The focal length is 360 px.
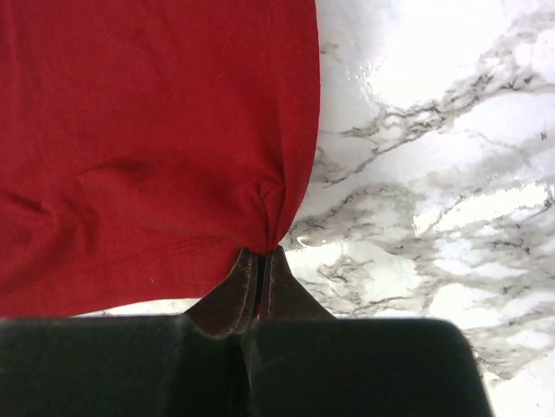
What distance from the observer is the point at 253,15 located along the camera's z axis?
197 millimetres

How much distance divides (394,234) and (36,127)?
0.849 ft

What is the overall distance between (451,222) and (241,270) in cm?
14.7

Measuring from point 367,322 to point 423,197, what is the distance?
19.1 centimetres

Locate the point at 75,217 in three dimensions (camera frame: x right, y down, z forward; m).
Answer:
(-0.146, 0.007, 0.255)

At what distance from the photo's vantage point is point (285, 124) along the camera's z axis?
18.7 cm

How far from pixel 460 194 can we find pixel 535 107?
0.06 meters

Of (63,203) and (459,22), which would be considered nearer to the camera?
(459,22)

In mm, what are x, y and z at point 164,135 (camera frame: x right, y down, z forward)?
(-72, -47, 228)

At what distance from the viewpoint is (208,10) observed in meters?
0.20

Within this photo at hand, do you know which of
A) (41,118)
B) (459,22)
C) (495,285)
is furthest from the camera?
(41,118)

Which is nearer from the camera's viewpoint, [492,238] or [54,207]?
[492,238]

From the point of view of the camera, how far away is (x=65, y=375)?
0.03 m

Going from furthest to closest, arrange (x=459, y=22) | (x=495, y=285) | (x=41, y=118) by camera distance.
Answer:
1. (x=41, y=118)
2. (x=495, y=285)
3. (x=459, y=22)

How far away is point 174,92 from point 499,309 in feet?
0.78

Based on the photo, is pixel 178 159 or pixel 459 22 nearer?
pixel 459 22

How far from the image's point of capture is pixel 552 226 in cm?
19.2

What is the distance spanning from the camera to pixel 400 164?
0.21m

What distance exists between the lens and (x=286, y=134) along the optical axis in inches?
7.34

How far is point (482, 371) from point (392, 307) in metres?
0.07

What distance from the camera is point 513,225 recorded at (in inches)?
7.76

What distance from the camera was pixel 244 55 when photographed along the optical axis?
0.666 ft

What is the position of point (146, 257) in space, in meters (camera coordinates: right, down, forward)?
(-0.090, 0.034, 0.245)
